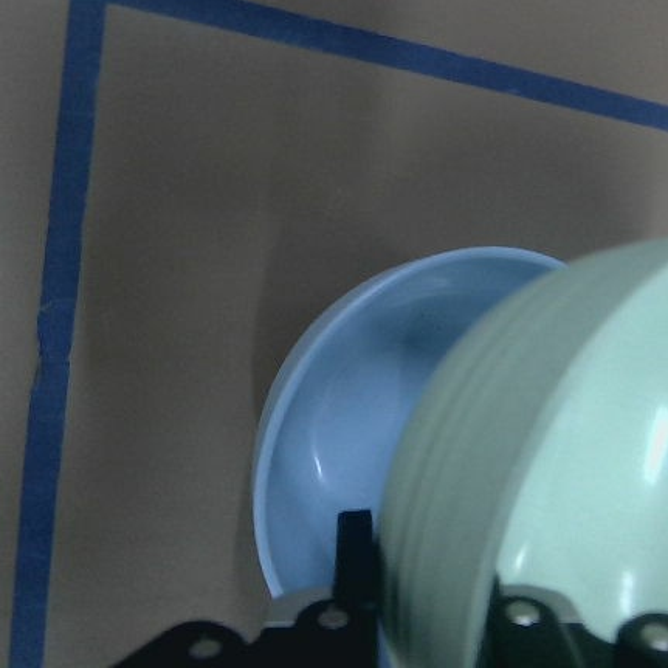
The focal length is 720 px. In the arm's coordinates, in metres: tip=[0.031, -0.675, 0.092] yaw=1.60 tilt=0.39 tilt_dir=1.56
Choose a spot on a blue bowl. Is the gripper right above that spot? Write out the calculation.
Blue bowl: pixel (347, 451)
Going straight down, the gripper lands at: (303, 453)
Offset right in the image ≈ 0.018 m
Offset up in the image ≈ -0.006 m
Image right, in the arm's axes = (cos(yaw), sin(yaw)) = (cos(1.60), sin(1.60)) = (-0.029, 1.000)
Image up, in the arm's axes = (-sin(yaw), cos(yaw)) = (-1.000, -0.029)
Move = offset right × image right + offset up × image up = 0.018 × (-0.029, 1.000) + (-0.006) × (-1.000, -0.029) = (0.005, 0.018) m
Target = tip + move = (0.031, -0.675) + (0.005, 0.018) = (0.036, -0.657) m
Length of the move = √(0.005² + 0.018²) = 0.019 m
Lined up (within 0.02 m)? 0.019 < 0.02, so yes
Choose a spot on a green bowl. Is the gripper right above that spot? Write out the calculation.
Green bowl: pixel (626, 451)
Going straight down, the gripper lands at: (303, 453)
Offset right in the image ≈ 0.087 m
Offset up in the image ≈ 0.001 m
Image right, in the arm's axes = (cos(yaw), sin(yaw)) = (cos(1.60), sin(1.60)) = (-0.029, 1.000)
Image up, in the arm's axes = (-sin(yaw), cos(yaw)) = (-1.000, -0.029)
Move = offset right × image right + offset up × image up = 0.087 × (-0.029, 1.000) + 0.001 × (-1.000, -0.029) = (-0.004, 0.087) m
Target = tip + move = (0.031, -0.675) + (-0.004, 0.087) = (0.027, -0.588) m
Length of the move = √((-0.004)² + 0.087²) = 0.087 m
Lined up (within 0.02 m)? 0.087 ≥ 0.02, so no
